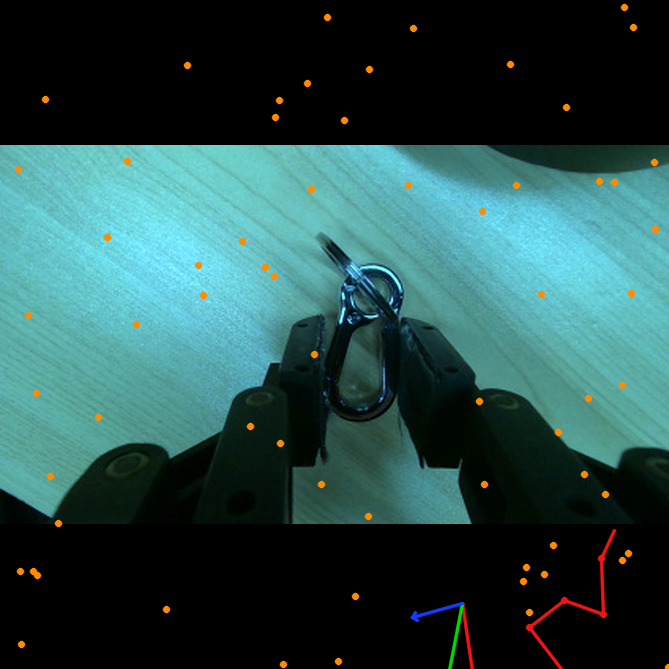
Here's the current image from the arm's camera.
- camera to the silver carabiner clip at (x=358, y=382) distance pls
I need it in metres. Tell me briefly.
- About 0.098 m.
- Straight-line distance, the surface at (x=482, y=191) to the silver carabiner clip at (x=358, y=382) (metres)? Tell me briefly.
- My estimate is 0.066 m.
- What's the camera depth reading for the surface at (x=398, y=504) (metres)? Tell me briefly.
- I'd say 0.122 m.
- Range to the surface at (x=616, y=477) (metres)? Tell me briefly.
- 0.063 m, roughly.
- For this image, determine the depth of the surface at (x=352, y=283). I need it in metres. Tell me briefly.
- Maybe 0.092 m.
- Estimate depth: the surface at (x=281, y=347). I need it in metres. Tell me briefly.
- Around 0.109 m.
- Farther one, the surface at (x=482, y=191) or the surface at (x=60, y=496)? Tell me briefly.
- The surface at (x=60, y=496), it's more distant.
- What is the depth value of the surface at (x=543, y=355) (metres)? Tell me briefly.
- Looks like 0.110 m.
